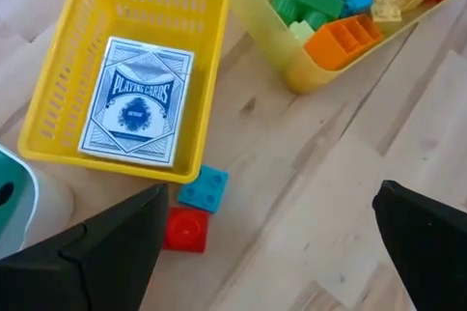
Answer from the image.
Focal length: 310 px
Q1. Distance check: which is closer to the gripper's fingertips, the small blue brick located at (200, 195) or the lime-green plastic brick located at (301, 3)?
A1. The small blue brick

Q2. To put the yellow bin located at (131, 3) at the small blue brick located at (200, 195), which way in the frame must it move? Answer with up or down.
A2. Down

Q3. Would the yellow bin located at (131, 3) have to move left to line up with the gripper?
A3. No

